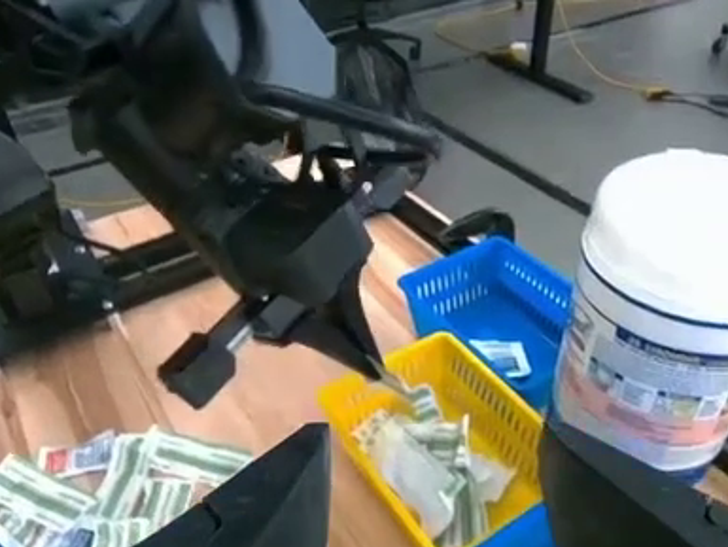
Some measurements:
Query: If a grasp were aimed at the exact centre of this view, on which side of the green-and-white strip packet at x=40, y=498 would the gripper close, left or right?
Result: Right.
Query: Scanning the photo from its right edge to its left, does the centre come after or before the green-and-white strip packet at x=40, y=498?
Result: Before.
